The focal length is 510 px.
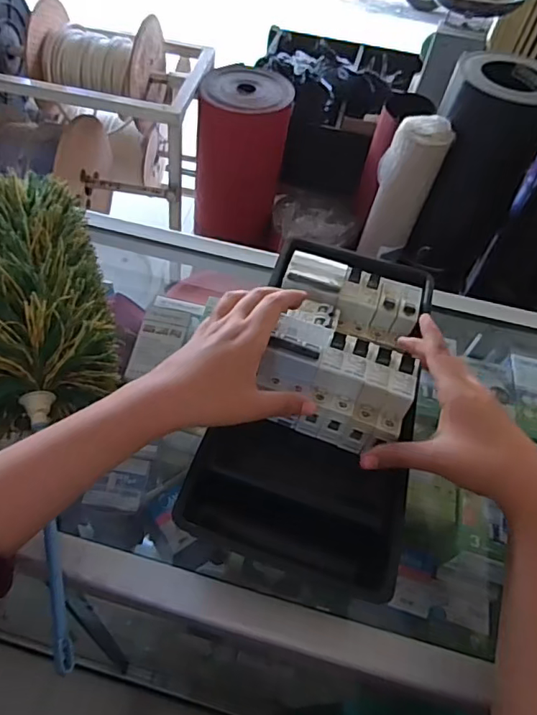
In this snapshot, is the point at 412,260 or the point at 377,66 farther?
the point at 377,66

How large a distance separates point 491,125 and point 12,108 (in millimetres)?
1208

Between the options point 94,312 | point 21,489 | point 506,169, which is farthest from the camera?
point 506,169

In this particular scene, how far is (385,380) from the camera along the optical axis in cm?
38.5

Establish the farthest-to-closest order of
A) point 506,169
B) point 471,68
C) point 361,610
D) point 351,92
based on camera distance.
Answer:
1. point 351,92
2. point 506,169
3. point 471,68
4. point 361,610

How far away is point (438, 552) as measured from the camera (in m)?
0.519

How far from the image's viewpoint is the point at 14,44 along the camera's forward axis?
1.291m

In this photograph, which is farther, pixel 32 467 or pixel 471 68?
pixel 471 68

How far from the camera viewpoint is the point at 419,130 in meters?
1.153

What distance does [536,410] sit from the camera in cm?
59.4

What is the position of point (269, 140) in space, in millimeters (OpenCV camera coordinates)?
(-2, -557, 1312)

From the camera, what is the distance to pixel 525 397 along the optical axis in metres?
0.606

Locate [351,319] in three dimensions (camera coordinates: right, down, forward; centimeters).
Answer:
(7.6, -3.6, 48.8)

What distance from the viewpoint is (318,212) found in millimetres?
1558

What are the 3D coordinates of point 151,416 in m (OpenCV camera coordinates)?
(-0.073, 0.036, 0.310)

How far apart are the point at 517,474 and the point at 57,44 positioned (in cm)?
138.6

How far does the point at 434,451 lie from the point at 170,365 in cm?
18.6

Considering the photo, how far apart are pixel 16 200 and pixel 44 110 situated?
1.005m

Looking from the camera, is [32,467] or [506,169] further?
[506,169]

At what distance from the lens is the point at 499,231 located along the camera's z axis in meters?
1.544

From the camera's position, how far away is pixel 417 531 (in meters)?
0.526

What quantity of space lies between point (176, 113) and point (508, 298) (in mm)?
996

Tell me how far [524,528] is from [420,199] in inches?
43.38
